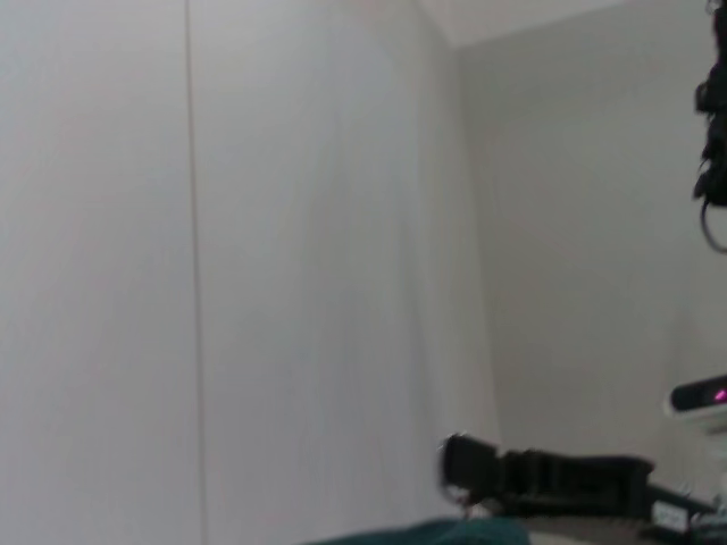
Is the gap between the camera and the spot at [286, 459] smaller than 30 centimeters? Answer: no
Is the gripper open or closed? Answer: It can't be told, because the camera's own gripper fingers are not clearly visible in the photo.
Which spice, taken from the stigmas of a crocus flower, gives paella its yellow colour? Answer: Saffron
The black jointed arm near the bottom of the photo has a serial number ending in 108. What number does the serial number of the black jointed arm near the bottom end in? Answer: The arm's serial number ends in 108.
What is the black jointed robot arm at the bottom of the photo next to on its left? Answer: The black jointed arm is next to a dark teal object at the bottom of the photo.
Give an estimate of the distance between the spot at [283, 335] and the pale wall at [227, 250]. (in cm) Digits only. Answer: 13.5
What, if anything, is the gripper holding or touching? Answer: Nothing that can be seen
